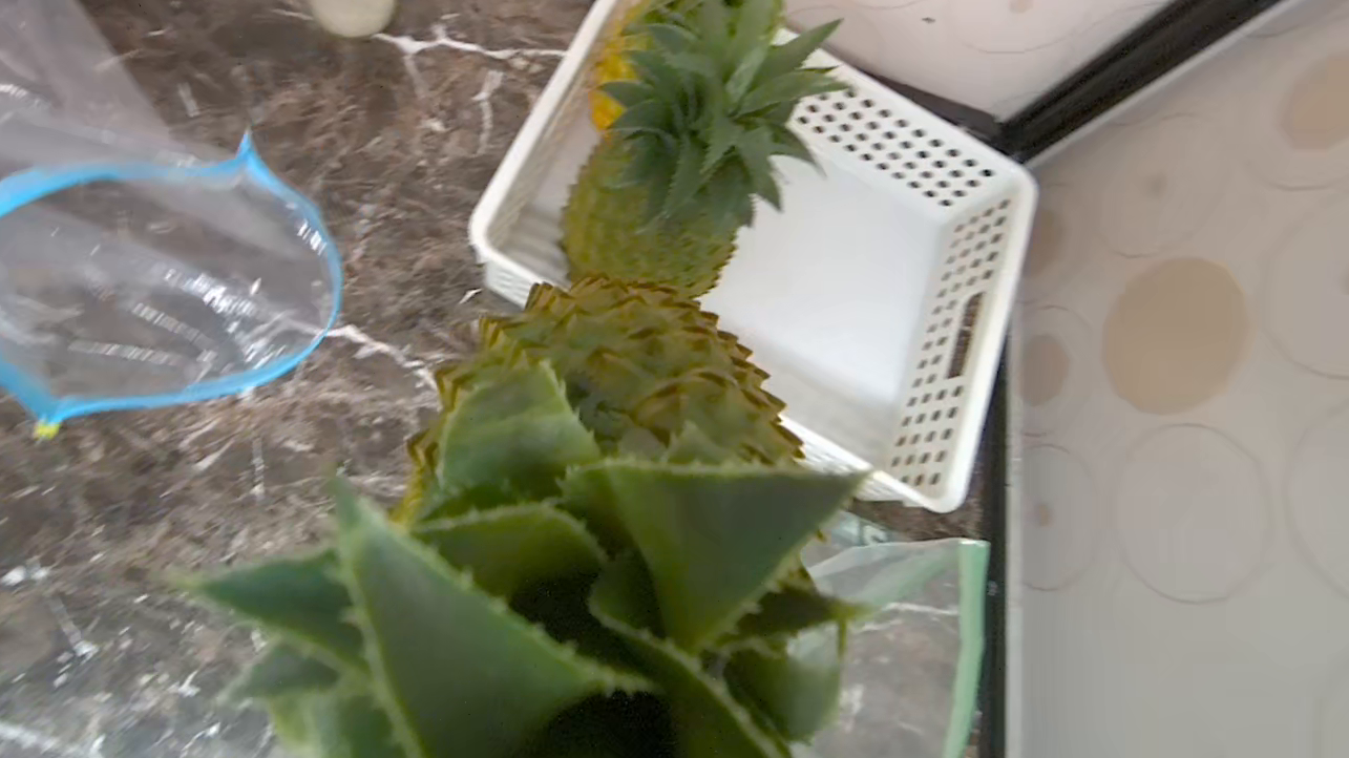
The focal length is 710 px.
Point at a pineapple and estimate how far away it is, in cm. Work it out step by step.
Pixel: (682, 165)
Endpoints: (621, 82), (779, 192)
Apparent size = √((779 − 621)² + (192 − 82)²) = 193 px
Physical size ≈ 9.4 cm
Depth = focal length × physical size / apparent size = 710 × 9.4 / 193 = 34.6 cm
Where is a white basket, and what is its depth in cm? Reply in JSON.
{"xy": [864, 292], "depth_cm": 55.4}
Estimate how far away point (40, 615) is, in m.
0.39
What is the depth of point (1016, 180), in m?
0.52
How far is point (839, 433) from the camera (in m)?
0.52
